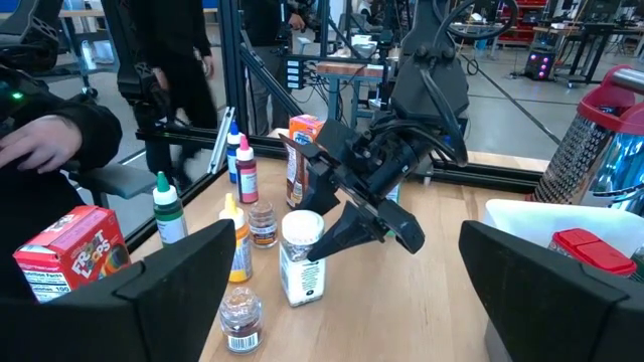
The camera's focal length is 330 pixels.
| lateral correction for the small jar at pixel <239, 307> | left |
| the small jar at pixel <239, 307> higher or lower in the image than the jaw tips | lower |
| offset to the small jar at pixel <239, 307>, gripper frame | left 8.7 cm, down 16.5 cm and forward 14.8 cm |
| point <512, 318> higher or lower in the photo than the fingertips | lower |
